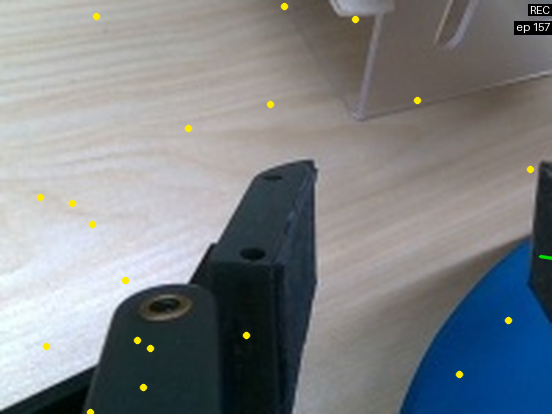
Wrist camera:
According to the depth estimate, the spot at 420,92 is 8.1 inches from the camera.
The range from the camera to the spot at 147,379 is 2.5 inches.
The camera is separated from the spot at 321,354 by 6.2 inches.
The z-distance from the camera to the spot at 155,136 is 7.8 inches.
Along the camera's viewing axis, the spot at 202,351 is 2.6 inches out.
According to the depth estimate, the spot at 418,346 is 6.3 inches from the camera.
